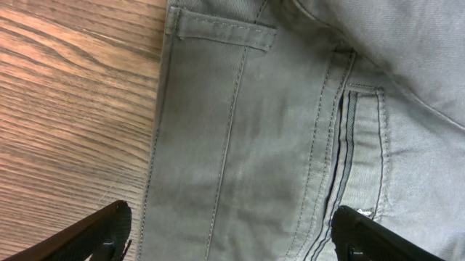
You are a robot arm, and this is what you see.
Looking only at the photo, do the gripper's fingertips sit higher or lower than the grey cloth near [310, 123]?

lower

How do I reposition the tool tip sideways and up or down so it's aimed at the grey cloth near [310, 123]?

right: 4.8 cm, up: 1.3 cm

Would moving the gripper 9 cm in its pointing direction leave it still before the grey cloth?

nope

